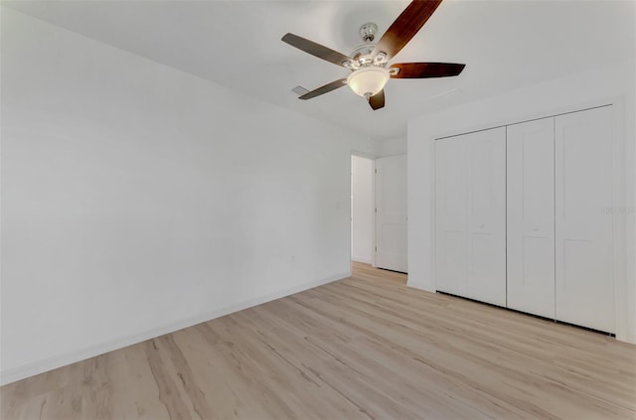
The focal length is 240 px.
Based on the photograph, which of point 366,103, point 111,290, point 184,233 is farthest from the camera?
point 366,103

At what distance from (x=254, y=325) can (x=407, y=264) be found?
2.64 m

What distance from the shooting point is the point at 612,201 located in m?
2.23

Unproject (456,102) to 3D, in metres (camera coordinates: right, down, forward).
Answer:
(1.77, -1.37, 3.05)

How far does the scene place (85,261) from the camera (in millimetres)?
1913

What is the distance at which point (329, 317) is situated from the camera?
265cm

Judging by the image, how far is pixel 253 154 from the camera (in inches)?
117

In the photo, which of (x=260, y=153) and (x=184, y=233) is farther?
(x=260, y=153)

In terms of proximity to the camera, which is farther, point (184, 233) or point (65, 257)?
point (184, 233)

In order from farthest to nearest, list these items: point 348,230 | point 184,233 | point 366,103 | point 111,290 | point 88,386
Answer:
point 348,230 > point 366,103 > point 184,233 > point 111,290 > point 88,386

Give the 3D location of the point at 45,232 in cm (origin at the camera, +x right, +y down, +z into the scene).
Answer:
(-202, 17, 177)

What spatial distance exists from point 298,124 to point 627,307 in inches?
155

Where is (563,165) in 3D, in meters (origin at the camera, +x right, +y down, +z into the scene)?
(2.52, -0.46, 2.46)

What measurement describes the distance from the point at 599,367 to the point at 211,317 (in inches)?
133

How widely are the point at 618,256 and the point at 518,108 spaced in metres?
1.73

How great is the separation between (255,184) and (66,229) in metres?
1.70

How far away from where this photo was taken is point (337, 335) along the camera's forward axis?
228cm

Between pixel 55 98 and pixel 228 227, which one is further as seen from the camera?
pixel 228 227

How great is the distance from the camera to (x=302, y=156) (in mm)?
3508

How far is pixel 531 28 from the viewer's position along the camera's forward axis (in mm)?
1795

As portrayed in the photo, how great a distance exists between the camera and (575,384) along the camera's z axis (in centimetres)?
163

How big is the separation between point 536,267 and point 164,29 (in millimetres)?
4191

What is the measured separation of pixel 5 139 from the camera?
5.41 feet
